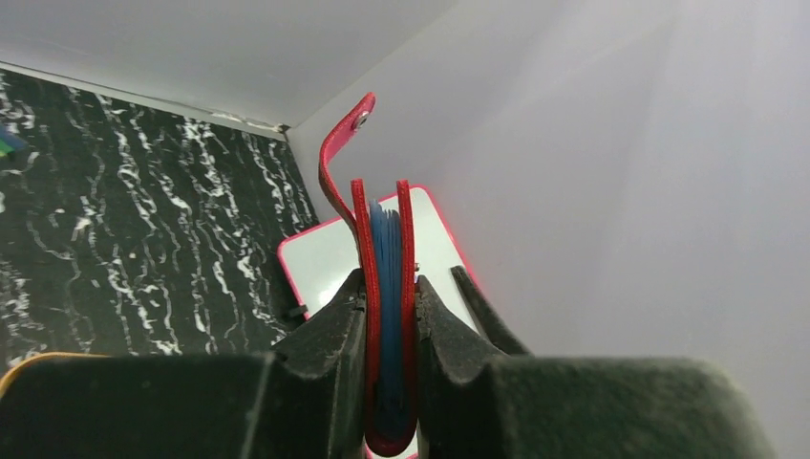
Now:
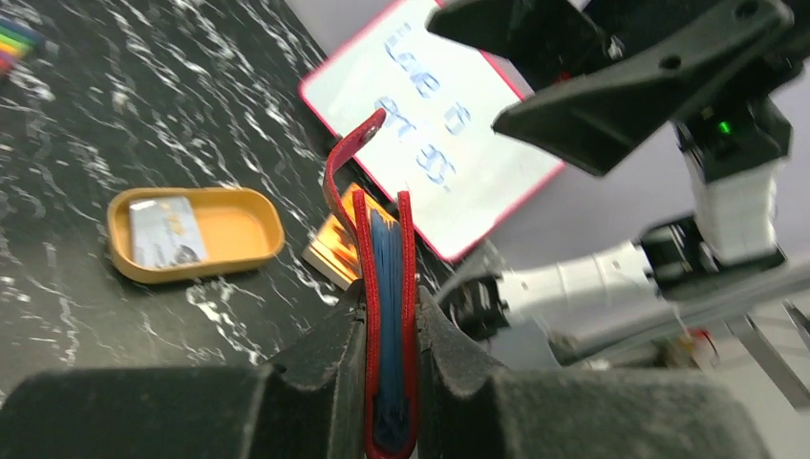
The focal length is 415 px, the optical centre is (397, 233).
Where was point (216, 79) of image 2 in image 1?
[197, 220]
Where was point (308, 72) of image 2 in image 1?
[292, 226]
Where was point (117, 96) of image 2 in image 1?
[81, 222]
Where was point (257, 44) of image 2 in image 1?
[251, 189]
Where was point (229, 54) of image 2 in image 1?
[221, 195]
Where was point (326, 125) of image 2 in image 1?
[294, 290]
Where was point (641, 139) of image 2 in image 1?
moved
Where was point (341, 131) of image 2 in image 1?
[308, 300]
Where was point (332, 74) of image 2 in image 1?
[317, 241]
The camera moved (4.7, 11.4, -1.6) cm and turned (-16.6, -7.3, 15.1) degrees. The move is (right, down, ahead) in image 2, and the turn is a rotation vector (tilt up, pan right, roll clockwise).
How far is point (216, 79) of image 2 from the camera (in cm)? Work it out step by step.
Same point in image 1: (197, 220)
Lens distortion: small
Corrected for the turn = (197, 220) rotated by (16.6, 7.3, -15.1) degrees = (241, 147)
Shift in y = 147 - 79 = 68 px
Pixels from centre = 147 - 233 = -86 px
Depth = (focal length · move down - pixels from centre · move ahead) / shift = (415 · 11.4 - (-86) · (-1.6)) / 68 = (4731 - 137.6) / 68 = 4593.4 / 68 = 67.5 cm
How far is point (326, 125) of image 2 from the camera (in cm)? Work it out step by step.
Same point in image 1: (294, 290)
Lens distortion: small
Corrected for the turn = (294, 290) rotated by (16.6, 7.3, -15.1) degrees = (351, 188)
Shift in y = 188 - 125 = 63 px
Pixels from centre = 188 - 233 = -45 px
Depth = (focal length · move down - pixels from centre · move ahead) / shift = (415 · 11.4 - (-45) · (-1.6)) / 63 = (4731 - 72) / 63 = 4659 / 63 = 74.0 cm
